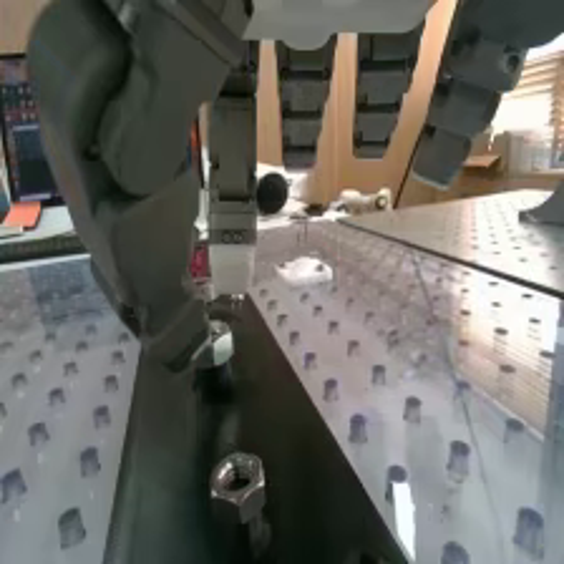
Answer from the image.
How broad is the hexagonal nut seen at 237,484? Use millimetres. Approx. 12 mm.
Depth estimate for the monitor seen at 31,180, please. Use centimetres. Approx. 97.9 cm.
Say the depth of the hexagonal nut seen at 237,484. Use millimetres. Approx. 86 mm.
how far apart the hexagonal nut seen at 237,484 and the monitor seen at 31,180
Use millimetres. Approx. 1173 mm.
